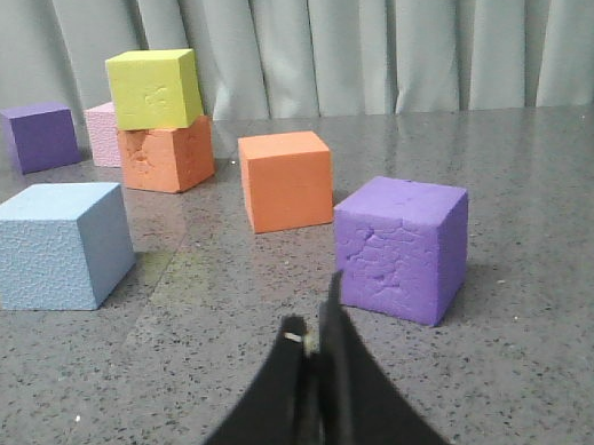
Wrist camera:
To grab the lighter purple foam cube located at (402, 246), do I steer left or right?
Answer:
Right.
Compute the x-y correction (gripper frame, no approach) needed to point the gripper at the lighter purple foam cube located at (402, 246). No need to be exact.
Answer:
Right 4 centimeters and down 5 centimeters.
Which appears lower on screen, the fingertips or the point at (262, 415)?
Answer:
The point at (262, 415).
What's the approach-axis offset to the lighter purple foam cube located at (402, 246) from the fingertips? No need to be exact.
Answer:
17 centimeters.
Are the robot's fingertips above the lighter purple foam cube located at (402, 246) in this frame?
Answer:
No.
